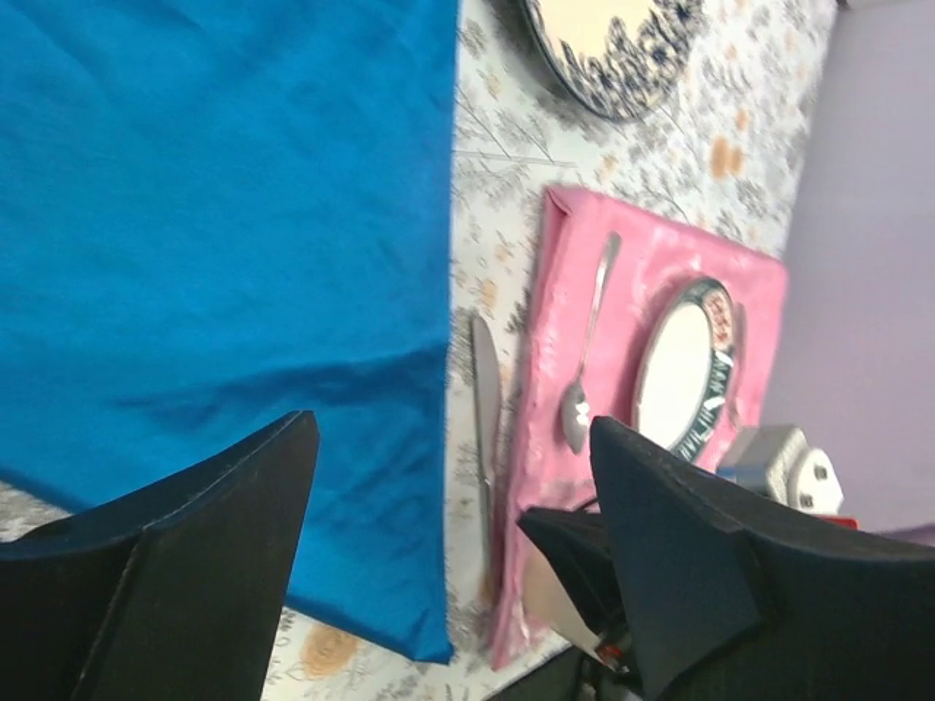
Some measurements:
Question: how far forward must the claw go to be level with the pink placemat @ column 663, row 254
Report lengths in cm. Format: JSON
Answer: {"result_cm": 29.5}

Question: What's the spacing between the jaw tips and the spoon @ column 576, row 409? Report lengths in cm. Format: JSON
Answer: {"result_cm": 29.9}

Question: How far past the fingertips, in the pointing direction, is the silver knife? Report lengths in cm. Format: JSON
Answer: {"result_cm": 15.6}

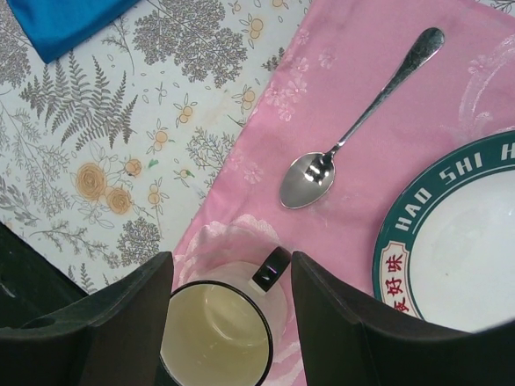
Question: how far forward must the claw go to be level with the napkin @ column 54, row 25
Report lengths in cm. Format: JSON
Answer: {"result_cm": 29.6}

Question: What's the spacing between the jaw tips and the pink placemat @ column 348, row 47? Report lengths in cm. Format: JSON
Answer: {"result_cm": 21.1}

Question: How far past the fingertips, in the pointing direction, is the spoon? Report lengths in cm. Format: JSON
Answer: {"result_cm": 12.1}

